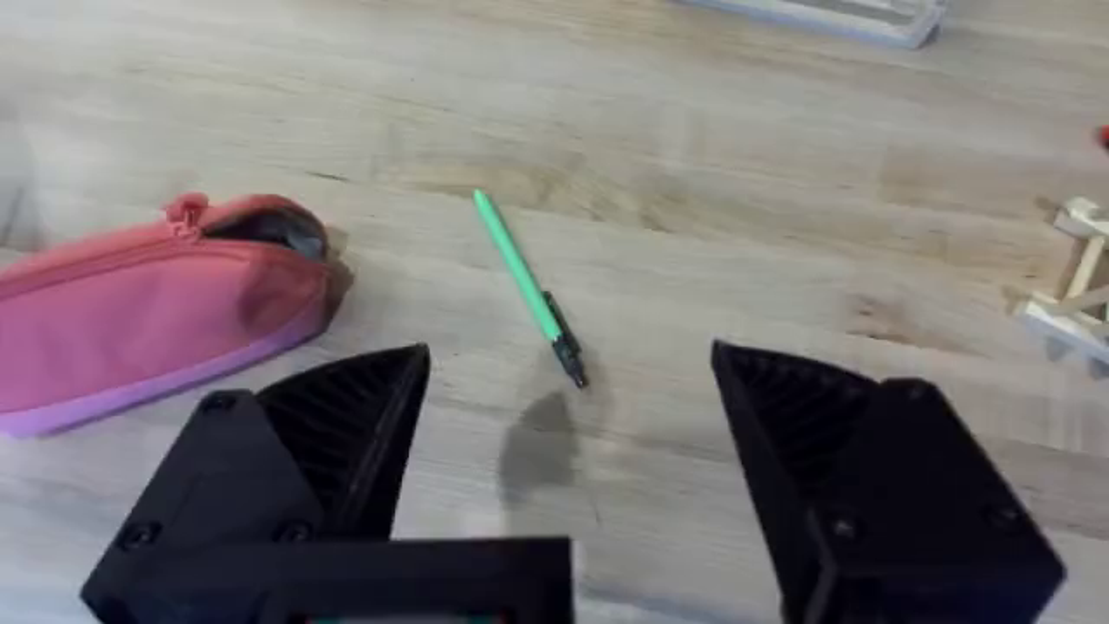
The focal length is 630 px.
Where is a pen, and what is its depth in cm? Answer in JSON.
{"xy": [527, 285], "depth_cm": 39.7}
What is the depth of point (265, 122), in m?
0.444
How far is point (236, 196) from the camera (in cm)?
43.2
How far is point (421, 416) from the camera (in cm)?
39.0
